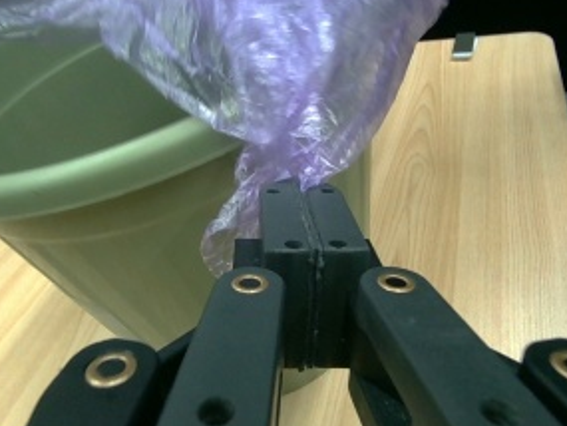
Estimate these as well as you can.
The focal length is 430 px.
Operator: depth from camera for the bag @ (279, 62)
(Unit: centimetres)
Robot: 12.3 cm
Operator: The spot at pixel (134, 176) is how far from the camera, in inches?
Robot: 4.3 in
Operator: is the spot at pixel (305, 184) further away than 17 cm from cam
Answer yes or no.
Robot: no
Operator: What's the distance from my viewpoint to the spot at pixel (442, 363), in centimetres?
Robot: 5.7 cm
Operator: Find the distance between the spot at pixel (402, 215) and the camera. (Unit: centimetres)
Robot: 33.8 cm
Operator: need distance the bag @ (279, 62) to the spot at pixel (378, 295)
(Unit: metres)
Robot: 0.078 m
